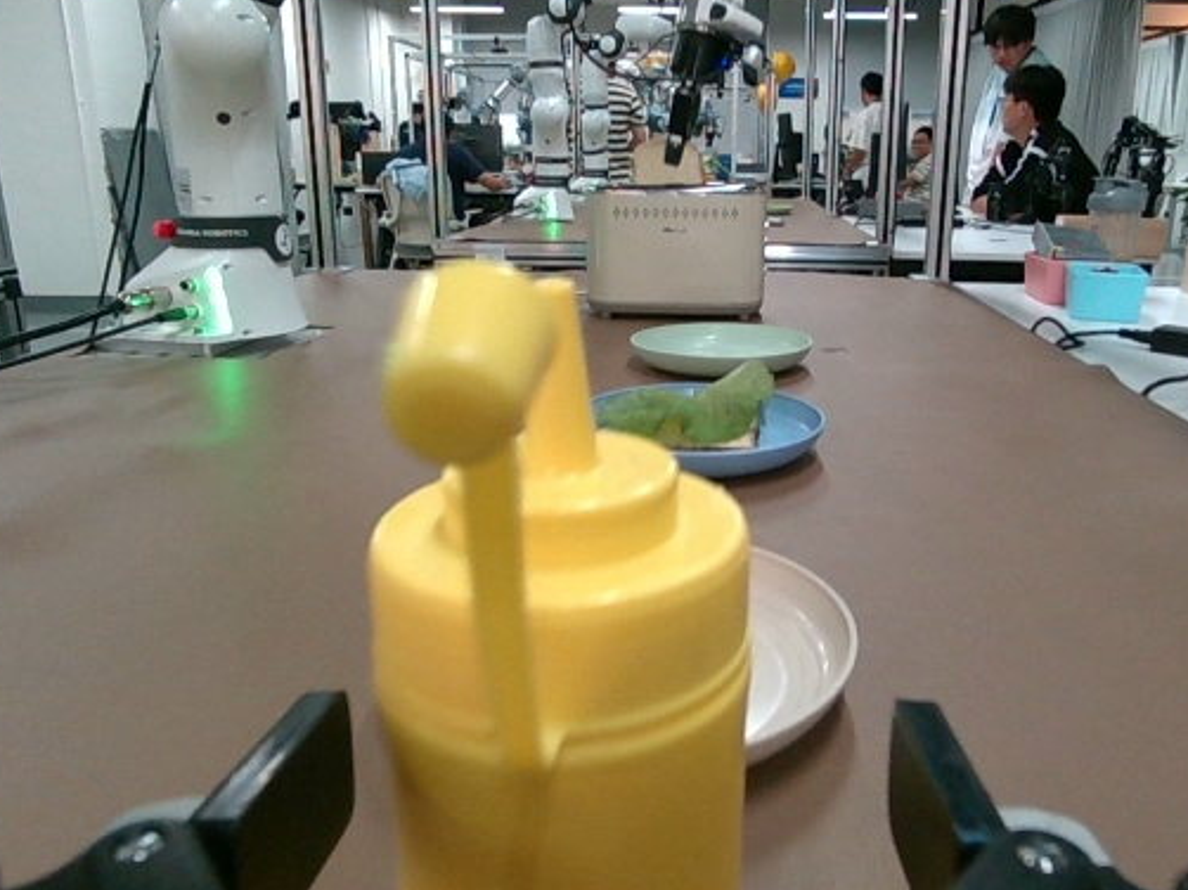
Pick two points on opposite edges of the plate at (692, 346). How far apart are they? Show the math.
Real size: about 18.0 cm
Edges: (635, 350), (808, 350)
Size in the image = 808 - 635 = 173 px
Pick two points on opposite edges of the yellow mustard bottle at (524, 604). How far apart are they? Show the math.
Real size: about 5.7 cm
Edges: (372, 604), (746, 604)
Size in the image = 746 - 372 = 374 px
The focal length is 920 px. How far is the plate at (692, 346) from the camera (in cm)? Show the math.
Depth = focal length * real size / size in the image = 920 * 18.0 / 173 = 95.7 cm
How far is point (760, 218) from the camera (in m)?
1.243
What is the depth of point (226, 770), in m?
0.336
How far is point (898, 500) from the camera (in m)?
0.611
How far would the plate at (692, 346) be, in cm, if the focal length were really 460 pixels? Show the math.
Depth = focal length * real size / size in the image = 460 * 18.0 / 173 = 47.9 cm
